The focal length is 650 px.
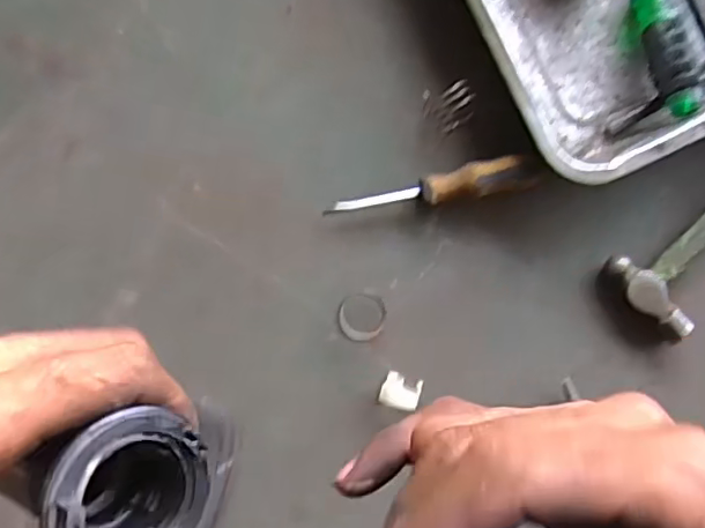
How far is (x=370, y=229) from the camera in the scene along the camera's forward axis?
47.8 centimetres

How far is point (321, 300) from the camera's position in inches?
18.92

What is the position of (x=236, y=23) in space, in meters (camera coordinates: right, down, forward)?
(-0.083, -0.173, 0.478)

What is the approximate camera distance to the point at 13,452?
0.526 feet

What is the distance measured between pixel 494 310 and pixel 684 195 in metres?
0.17

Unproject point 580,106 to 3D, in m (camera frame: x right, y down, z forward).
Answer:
(0.172, -0.118, 0.481)

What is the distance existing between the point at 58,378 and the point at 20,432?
0.58 inches

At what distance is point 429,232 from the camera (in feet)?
1.57

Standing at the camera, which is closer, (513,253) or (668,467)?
(668,467)

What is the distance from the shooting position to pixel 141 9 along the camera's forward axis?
1.581 feet

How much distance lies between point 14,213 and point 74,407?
35.9 cm

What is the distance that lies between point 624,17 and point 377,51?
19.1 centimetres

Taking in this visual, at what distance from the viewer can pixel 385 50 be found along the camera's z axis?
48.0 cm

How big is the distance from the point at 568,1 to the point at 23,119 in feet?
1.34

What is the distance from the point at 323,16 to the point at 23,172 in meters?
0.24

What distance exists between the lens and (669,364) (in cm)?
48.3

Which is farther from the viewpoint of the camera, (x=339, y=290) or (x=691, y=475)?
(x=339, y=290)

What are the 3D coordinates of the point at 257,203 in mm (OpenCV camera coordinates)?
(-69, -44, 483)

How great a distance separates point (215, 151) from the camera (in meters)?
0.48

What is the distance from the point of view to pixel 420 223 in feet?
1.57
